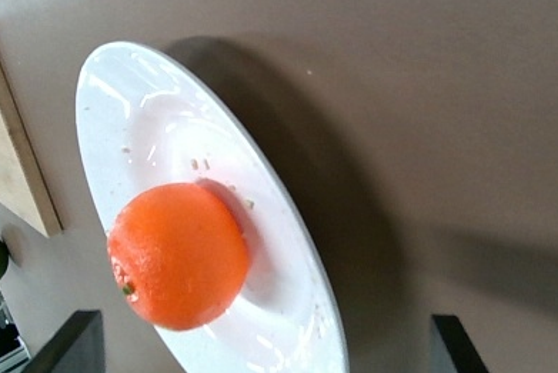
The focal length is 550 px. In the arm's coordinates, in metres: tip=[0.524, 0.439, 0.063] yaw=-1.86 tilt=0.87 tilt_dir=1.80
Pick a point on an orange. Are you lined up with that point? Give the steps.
Orange: pixel (179, 255)
Where the gripper would land if lowered straight down: (403, 226)
Error right in the picture ≈ -0.090 m
Error up in the picture ≈ -0.044 m
Picture right, in the arm's axes = (cos(yaw), sin(yaw)) = (cos(-1.86), sin(-1.86)) = (-0.285, -0.958)
Picture up, in the arm's axes = (-sin(yaw), cos(yaw)) = (0.958, -0.285)
Move = error right × picture right + error up × picture up = -0.090 × (-0.285, -0.958) + (-0.044) × (0.958, -0.285) = (-0.017, 0.099) m
Target = tip + move = (0.524, 0.439) + (-0.017, 0.099) = (0.507, 0.538) m
Length of the move = √((-0.017)² + 0.099²) = 0.100 m
Lined up (within 0.02 m)? 0.100 ≥ 0.02, so no
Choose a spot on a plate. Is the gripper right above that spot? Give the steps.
Plate: pixel (270, 359)
Where the gripper would land if lowered straight down: (403, 226)
Error right in the picture ≈ -0.070 m
Error up in the picture ≈ -0.127 m
Picture right, in the arm's axes = (cos(yaw), sin(yaw)) = (cos(-1.86), sin(-1.86)) = (-0.285, -0.958)
Picture up, in the arm's axes = (-sin(yaw), cos(yaw)) = (0.958, -0.285)
Move = error right × picture right + error up × picture up = -0.070 × (-0.285, -0.958) + (-0.127) × (0.958, -0.285) = (-0.102, 0.103) m
Target = tip + move = (0.524, 0.439) + (-0.102, 0.103) = (0.422, 0.542) m
Length of the move = √((-0.102)² + 0.103²) = 0.145 m
Lined up (within 0.02 m)? 0.145 ≥ 0.02, so no
